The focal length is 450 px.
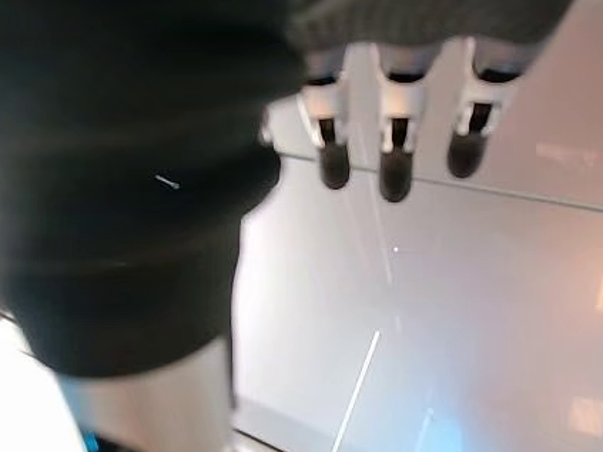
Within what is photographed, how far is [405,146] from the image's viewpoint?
0.170 m

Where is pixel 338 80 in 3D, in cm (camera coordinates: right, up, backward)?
(1.2, 4.4, -14.8)

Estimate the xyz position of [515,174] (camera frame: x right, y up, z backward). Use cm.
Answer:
(25.5, 6.0, -53.6)

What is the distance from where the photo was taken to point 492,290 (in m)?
0.480

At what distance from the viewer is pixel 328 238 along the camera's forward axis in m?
0.590

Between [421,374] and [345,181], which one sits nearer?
[345,181]

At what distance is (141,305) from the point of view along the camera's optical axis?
0.062 metres

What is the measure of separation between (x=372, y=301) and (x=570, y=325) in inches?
8.31

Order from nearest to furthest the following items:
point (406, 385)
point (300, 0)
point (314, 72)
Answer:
1. point (300, 0)
2. point (314, 72)
3. point (406, 385)

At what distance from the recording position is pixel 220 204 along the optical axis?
0.204 ft

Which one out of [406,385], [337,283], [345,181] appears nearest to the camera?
[345,181]

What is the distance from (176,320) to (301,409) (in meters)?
0.472

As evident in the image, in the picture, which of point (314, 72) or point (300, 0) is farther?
point (314, 72)

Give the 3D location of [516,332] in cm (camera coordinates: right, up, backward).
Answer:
(22.7, -11.2, -45.0)

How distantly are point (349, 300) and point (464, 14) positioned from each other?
48.0cm

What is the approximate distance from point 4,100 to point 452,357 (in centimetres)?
47.9

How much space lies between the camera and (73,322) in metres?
0.061

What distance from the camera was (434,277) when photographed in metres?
0.511

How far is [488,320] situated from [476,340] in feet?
0.084

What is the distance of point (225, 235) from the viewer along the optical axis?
0.065 meters

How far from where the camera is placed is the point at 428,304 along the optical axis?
1.635 feet

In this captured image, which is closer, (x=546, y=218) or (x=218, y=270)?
(x=218, y=270)
